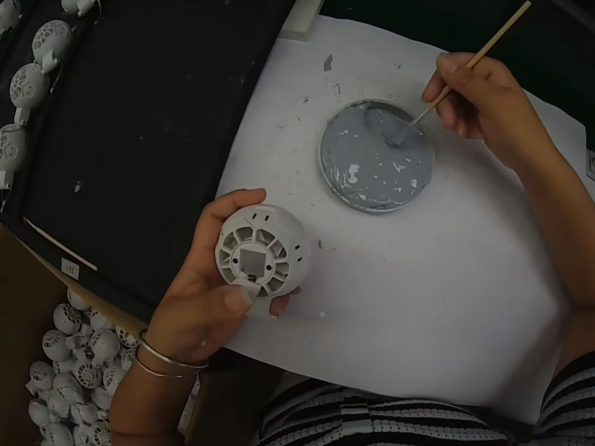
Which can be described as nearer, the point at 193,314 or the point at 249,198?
the point at 193,314

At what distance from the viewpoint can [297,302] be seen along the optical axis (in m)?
0.263

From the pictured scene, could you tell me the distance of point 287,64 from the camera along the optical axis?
27.8 cm

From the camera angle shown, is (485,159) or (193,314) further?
(485,159)

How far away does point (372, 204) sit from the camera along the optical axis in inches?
9.74

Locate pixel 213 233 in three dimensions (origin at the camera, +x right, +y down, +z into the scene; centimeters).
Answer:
(-5.6, 0.7, 20.0)

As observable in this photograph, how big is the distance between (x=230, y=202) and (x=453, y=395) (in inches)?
10.41

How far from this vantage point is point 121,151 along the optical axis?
26.2cm

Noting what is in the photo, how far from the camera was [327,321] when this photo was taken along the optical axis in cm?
25.9

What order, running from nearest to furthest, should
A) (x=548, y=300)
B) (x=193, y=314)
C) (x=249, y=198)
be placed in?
1. (x=193, y=314)
2. (x=249, y=198)
3. (x=548, y=300)

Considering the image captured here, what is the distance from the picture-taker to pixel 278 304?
0.700ft

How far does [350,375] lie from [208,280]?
157 millimetres

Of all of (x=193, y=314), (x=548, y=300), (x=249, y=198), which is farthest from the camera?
(x=548, y=300)

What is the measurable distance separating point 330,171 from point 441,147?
111 millimetres

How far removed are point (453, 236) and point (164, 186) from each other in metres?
0.259

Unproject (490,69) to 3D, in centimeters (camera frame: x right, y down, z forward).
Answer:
(13.5, -10.9, 16.6)

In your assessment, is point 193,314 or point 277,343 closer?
point 193,314

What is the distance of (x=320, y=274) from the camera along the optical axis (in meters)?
0.262

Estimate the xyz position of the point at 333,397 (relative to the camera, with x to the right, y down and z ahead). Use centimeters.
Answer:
(3.7, 20.1, 31.2)

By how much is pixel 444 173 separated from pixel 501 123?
0.098 metres

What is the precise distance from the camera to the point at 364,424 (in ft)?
0.657

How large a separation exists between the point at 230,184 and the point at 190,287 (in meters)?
0.112

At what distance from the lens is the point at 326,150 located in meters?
0.254
